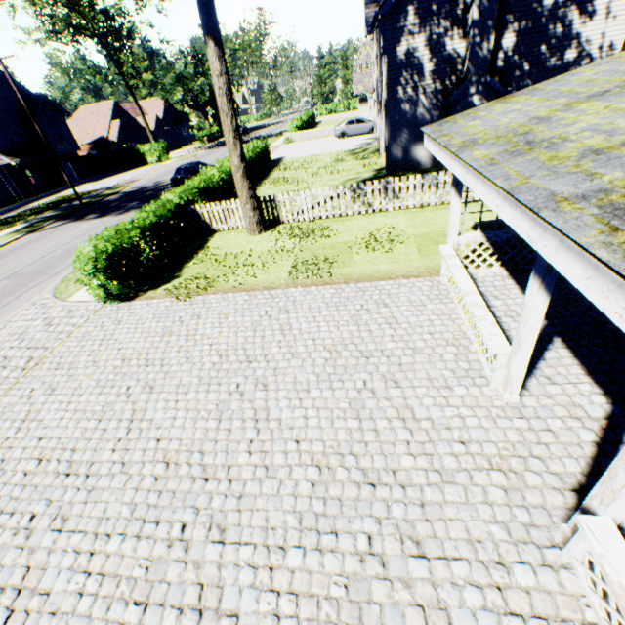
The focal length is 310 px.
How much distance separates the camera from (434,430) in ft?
15.9

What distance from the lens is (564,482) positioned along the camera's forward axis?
3.98 metres

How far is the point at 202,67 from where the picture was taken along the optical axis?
181 feet

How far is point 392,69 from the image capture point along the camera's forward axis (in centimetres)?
1519

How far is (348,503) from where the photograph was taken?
13.7 feet

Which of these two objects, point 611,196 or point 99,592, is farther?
point 99,592

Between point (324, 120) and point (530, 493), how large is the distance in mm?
61340

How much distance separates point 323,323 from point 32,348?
807 centimetres

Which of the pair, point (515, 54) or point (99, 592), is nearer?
point (99, 592)

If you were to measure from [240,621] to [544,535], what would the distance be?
3537mm

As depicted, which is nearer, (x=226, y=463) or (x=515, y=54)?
(x=226, y=463)

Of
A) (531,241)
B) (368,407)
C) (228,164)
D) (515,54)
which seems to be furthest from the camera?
(228,164)

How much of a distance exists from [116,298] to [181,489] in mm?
7333

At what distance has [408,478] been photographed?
4.33m

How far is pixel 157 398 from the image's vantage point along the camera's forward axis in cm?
632

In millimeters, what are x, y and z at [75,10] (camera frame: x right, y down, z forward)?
(-22296, -28456, 29422)

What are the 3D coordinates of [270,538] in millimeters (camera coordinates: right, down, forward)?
(-543, 2892, 3998)

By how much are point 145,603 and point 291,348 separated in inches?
175

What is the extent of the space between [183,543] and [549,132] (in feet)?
22.9

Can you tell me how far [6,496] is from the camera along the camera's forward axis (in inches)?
200

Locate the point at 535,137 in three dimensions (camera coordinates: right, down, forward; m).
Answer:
(2.77, -2.17, 3.87)

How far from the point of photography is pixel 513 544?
11.7ft

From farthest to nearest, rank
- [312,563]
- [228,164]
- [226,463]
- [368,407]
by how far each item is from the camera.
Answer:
1. [228,164]
2. [368,407]
3. [226,463]
4. [312,563]
